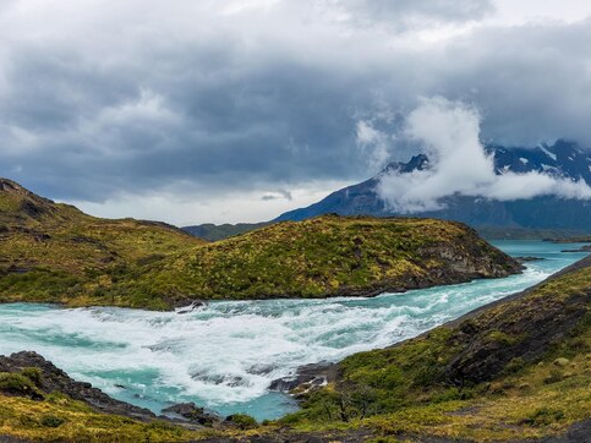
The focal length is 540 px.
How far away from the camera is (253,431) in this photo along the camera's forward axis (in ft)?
101

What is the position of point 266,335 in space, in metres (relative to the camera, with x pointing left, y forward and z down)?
(3.98, 74.62, 15.67)

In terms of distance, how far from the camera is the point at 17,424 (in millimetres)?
27509

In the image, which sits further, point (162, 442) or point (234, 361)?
point (234, 361)

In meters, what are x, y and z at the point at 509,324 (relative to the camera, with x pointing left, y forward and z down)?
(-18.79, 46.87, 9.08)

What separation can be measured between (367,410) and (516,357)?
42.1ft

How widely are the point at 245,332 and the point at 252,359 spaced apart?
14.8 metres

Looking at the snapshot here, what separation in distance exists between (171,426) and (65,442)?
8.72m

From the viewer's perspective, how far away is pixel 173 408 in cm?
4596

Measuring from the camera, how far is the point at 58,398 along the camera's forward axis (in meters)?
36.8

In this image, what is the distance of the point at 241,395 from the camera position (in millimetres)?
51993

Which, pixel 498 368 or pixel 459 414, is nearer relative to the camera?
pixel 459 414

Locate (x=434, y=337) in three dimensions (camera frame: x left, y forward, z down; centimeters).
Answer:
(-1442, 5554, 1195)

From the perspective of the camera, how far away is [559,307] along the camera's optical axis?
4750 centimetres

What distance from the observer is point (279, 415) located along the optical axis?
45475 millimetres

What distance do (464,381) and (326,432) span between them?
18.1 meters

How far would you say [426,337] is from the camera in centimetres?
5747

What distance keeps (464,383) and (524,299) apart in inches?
577

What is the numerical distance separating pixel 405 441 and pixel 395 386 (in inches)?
853

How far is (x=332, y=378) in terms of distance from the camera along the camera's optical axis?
53.6 metres

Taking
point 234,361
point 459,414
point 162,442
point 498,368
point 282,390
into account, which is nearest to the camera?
point 162,442

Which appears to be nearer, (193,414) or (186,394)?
(193,414)

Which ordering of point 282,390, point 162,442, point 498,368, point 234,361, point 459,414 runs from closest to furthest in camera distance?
point 162,442 → point 459,414 → point 498,368 → point 282,390 → point 234,361
